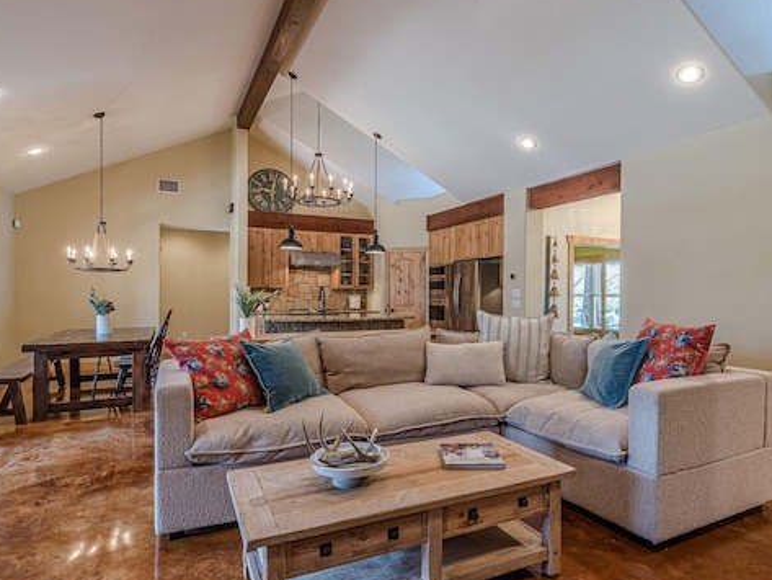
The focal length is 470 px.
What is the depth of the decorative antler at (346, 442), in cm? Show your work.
Opposite edges: (302, 432), (380, 456)
Real span ~ 30.9 cm
Span in pixels = sqrt((380 - 302)**2 + (456 - 432)**2) = 82 px
Depth = focal length * real span / span in pixels = 470 * 30.9 / 82 = 177.1 cm
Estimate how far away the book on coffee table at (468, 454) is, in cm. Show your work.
Opposite edges: (440, 456), (501, 456)
Real span ~ 25.8 cm
Span in pixels = 501 - 440 = 61 px
Depth = focal length * real span / span in pixels = 470 * 25.8 / 61 = 198.8 cm
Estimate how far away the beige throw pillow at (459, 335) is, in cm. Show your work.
Opposite edges: (434, 334), (480, 339)
Real span ~ 36.7 cm
Span in pixels = sqrt((480 - 434)**2 + (339 - 334)**2) = 46 px
Depth = focal length * real span / span in pixels = 470 * 36.7 / 46 = 375.0 cm
